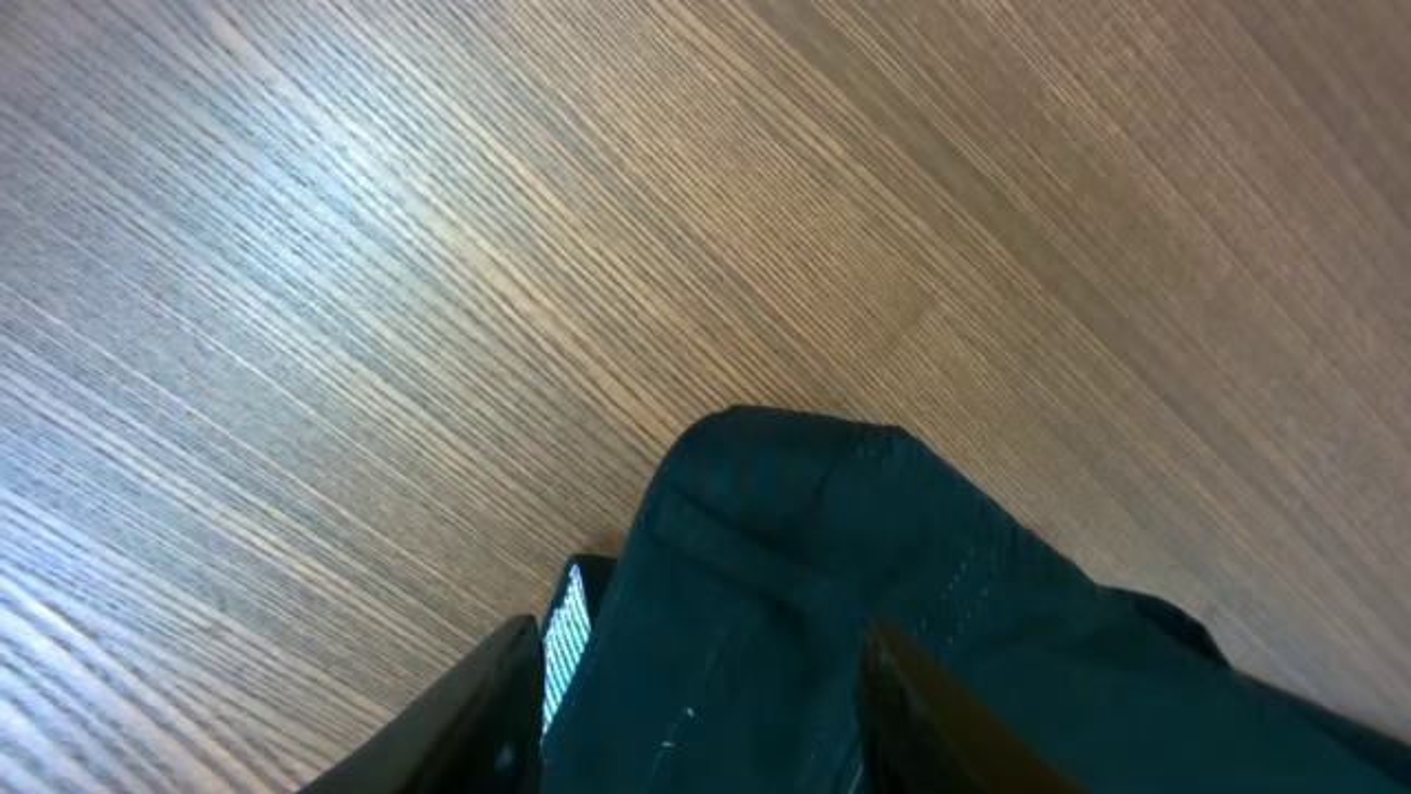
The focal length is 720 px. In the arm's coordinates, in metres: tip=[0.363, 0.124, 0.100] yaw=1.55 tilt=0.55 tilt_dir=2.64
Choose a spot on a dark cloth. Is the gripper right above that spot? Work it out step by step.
Dark cloth: at (810, 530)
Where the gripper would land: (596, 528)
Offset right in the image ≈ 0.065 m
Offset up in the image ≈ -0.003 m
Image right, in the arm's axes = (cos(yaw), sin(yaw)) = (cos(1.55), sin(1.55)) = (0.021, 1.000)
Image up, in the arm's axes = (-sin(yaw), cos(yaw)) = (-1.000, 0.021)
Move = offset right × image right + offset up × image up = 0.065 × (0.021, 1.000) + (-0.003) × (-1.000, 0.021) = (0.004, 0.065) m
Target = tip + move = (0.363, 0.124) + (0.004, 0.065) = (0.367, 0.189) m
Length of the move = √(0.004² + 0.065²) = 0.065 m
Lined up (within 0.02 m)? 0.065 ≥ 0.02, so no
